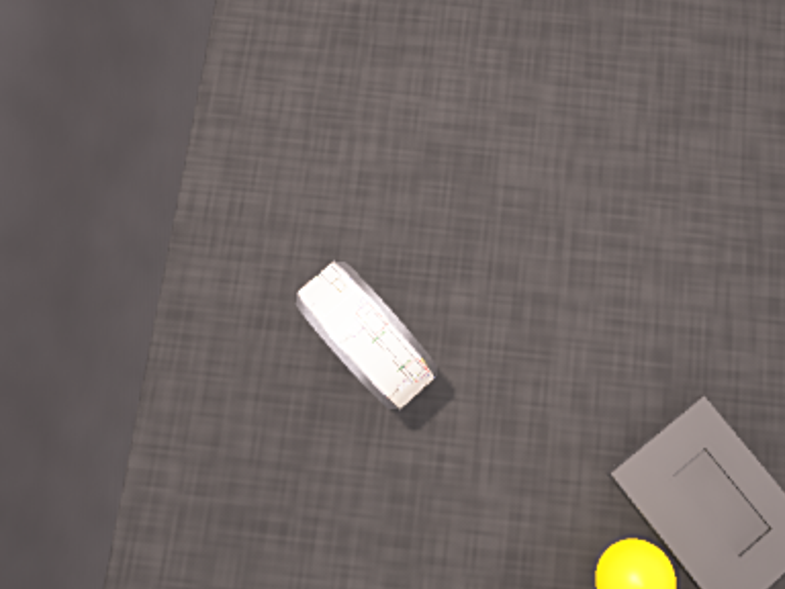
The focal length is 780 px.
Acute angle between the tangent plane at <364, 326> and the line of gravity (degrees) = 86°
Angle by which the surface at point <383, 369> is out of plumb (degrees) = 54°
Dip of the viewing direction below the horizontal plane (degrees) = 79°
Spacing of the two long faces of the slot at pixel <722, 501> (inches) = 1.0 in
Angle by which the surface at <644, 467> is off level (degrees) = 0°
